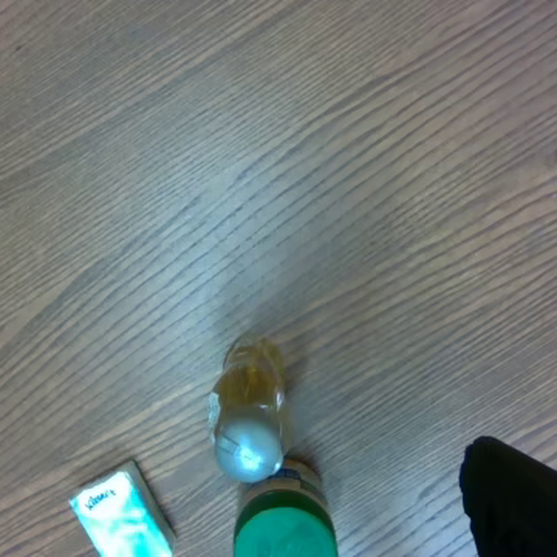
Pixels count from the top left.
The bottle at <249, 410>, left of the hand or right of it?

Right.

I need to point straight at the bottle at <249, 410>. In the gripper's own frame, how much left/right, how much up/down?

Right: 12 mm; down: 83 mm.

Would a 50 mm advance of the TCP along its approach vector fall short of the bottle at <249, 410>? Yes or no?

Yes.

